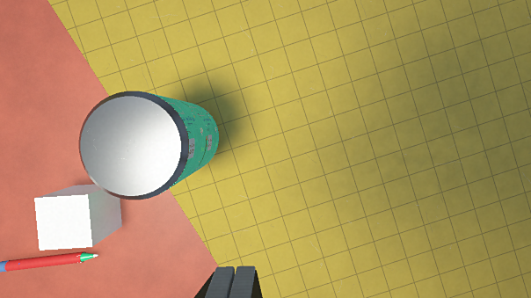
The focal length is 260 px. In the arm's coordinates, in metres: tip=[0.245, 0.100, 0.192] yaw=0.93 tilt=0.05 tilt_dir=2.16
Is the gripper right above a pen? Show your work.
Pen: pixel (43, 261)
Spot straight below the gripper: (257, 185)
Error right in the picture ~ -0.226 m
Error up in the picture ~ -0.070 m
Picture right, in the arm's axes = (cos(yaw), sin(yaw)) = (cos(0.93), sin(0.93)) = (0.598, 0.802)
Picture up, in the arm's axes = (-sin(yaw), cos(yaw)) = (-0.802, 0.598)
Move = error right * picture right + error up * picture up = -0.226 * (0.598, 0.802) + (-0.070) * (-0.802, 0.598) = (-0.079, -0.223) m
Target = tip + move = (0.245, 0.100) + (-0.079, -0.223) = (0.166, -0.123) m
Length of the move = sqrt((-0.079)**2 + (-0.223)**2) = 0.237 m
Lined up (within 0.02 m)? 0.237 >= 0.02, so no
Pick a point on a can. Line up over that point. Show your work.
Can: pixel (145, 143)
Spot straight below the gripper: (257, 185)
Error right in the picture ~ -0.065 m
Error up in the picture ~ 0.056 m
Picture right, in the arm's axes = (cos(yaw), sin(yaw)) = (cos(0.93), sin(0.93)) = (0.598, 0.802)
Picture up, in the arm's axes = (-sin(yaw), cos(yaw)) = (-0.802, 0.598)
Move = error right * picture right + error up * picture up = -0.065 * (0.598, 0.802) + 0.056 * (-0.802, 0.598) = (-0.084, -0.019) m
Target = tip + move = (0.245, 0.100) + (-0.084, -0.019) = (0.161, 0.081) m
Length of the move = sqrt((-0.084)**2 + (-0.019)**2) = 0.086 m
Already lined up (within 0.02 m)? 0.086 >= 0.02, so no
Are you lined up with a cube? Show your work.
Cube: pixel (76, 217)
Spot straight below the gripper: (257, 185)
Error right in the picture ~ -0.160 m
Error up in the picture ~ -0.012 m
Picture right, in the arm's axes = (cos(yaw), sin(yaw)) = (cos(0.93), sin(0.93)) = (0.598, 0.802)
Picture up, in the arm's axes = (-sin(yaw), cos(yaw)) = (-0.802, 0.598)
Move = error right * picture right + error up * picture up = -0.160 * (0.598, 0.802) + (-0.012) * (-0.802, 0.598) = (-0.086, -0.135) m
Target = tip + move = (0.245, 0.100) + (-0.086, -0.135) = (0.159, -0.035) m
Length of the move = sqrt((-0.086)**2 + (-0.135)**2) = 0.160 m
Lined up (within 0.02 m)? 0.160 >= 0.02, so no
